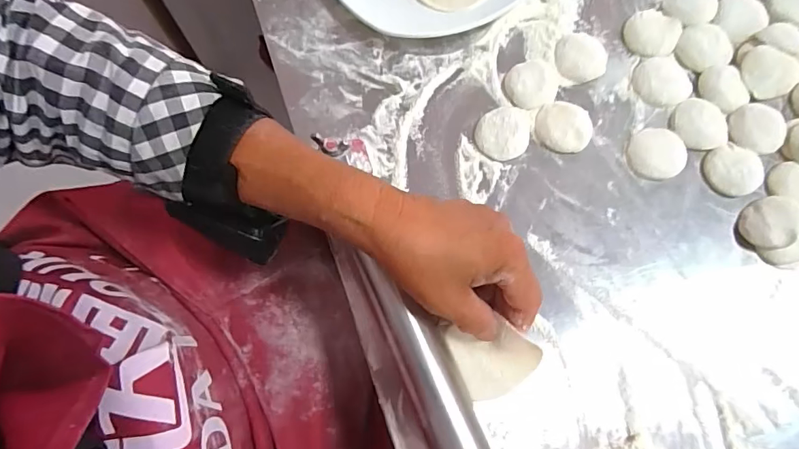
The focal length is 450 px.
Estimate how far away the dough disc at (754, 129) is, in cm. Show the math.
Edges: (728, 129), (787, 129)
Actual size ≈ 4.4 cm
Size in pixels = 787 - 728 = 59 px
Depth = focal length * actual size / size in pixels = 450 * 4.4 / 59 = 33.6 cm
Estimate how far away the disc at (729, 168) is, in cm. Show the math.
Edges: (701, 171), (764, 171)
Actual size ≈ 4.6 cm
Size in pixels = 764 - 701 = 63 px
Depth = focal length * actual size / size in pixels = 450 * 4.6 / 63 = 32.9 cm
